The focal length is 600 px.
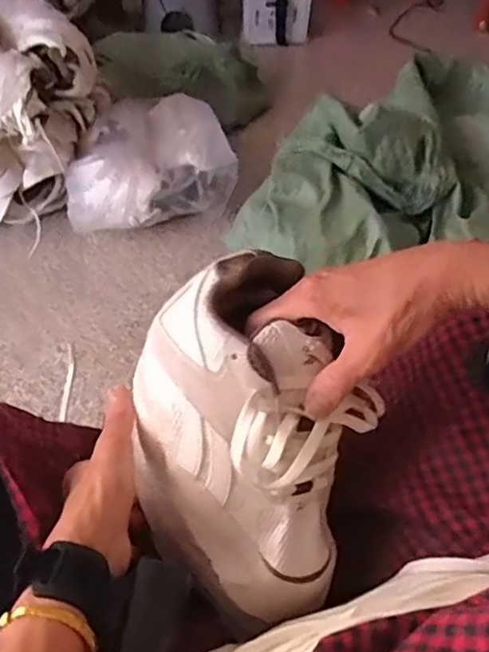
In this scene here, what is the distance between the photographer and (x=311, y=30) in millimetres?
2085

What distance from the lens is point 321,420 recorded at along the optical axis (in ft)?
1.25

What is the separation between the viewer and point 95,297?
113.5 centimetres

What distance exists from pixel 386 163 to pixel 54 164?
0.63 metres

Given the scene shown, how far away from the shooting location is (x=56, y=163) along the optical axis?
1194 millimetres

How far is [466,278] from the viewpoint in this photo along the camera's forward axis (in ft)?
1.14

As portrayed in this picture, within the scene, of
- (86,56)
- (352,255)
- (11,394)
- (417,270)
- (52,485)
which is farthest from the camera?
(86,56)

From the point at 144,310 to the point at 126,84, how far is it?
832 millimetres

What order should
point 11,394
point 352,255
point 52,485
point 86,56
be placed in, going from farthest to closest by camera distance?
point 86,56 > point 352,255 > point 11,394 > point 52,485

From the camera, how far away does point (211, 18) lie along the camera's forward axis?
2.00 meters

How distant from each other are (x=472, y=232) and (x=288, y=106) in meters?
1.13

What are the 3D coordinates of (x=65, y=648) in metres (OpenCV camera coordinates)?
(-0.088, 0.158, 0.275)

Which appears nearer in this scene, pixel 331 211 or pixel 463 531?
pixel 463 531

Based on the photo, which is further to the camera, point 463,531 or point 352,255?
point 352,255

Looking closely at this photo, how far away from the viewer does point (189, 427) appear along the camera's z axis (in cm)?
38.4

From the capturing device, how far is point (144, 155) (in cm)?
122.9

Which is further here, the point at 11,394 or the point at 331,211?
the point at 331,211

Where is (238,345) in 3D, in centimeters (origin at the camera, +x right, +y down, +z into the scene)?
(-0.4, 1.3, 36.9)

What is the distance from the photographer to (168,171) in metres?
1.23

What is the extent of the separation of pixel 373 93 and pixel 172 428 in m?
1.88

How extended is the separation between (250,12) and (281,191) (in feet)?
3.72

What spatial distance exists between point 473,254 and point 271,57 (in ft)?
5.91

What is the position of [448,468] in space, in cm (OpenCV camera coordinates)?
(14.3, 10.2, 43.4)
